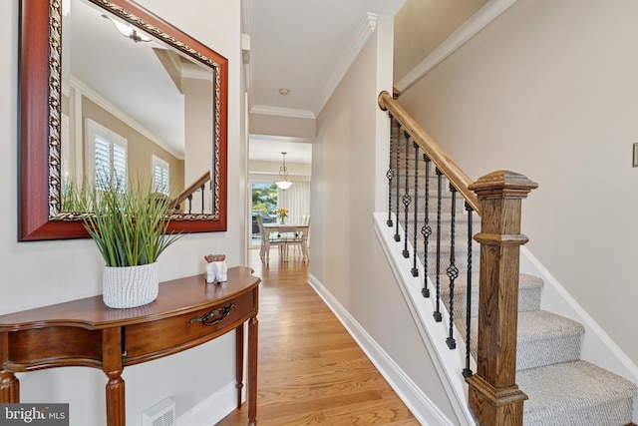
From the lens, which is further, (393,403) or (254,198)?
(254,198)

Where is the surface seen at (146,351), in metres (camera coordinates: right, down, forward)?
(-0.52, 0.42, 0.83)

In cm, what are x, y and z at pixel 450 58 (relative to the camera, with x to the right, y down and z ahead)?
(131, -154, 275)

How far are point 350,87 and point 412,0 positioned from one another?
118cm

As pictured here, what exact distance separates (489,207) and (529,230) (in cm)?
124

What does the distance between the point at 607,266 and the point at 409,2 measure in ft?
9.50

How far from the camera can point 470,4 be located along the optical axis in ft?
7.79

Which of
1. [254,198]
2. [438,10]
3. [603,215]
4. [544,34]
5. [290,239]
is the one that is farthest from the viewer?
[254,198]

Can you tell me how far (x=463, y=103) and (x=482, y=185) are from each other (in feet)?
6.29

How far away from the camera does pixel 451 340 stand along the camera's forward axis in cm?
135

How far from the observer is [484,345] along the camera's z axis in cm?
106

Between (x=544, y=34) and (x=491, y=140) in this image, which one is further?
(x=491, y=140)

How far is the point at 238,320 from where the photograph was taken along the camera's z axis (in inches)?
44.7

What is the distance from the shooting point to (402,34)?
314cm

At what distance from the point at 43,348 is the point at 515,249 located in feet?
4.98

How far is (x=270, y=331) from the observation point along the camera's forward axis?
255 cm

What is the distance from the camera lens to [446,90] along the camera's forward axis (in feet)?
9.17

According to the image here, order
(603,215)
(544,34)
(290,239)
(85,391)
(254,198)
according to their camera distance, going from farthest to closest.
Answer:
1. (254,198)
2. (290,239)
3. (544,34)
4. (603,215)
5. (85,391)

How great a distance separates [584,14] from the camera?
159 centimetres

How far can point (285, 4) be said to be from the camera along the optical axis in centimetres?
198

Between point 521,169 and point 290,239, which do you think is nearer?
point 521,169

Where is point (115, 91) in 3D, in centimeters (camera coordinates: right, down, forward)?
(-81, -48, 109)

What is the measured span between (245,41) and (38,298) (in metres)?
2.02
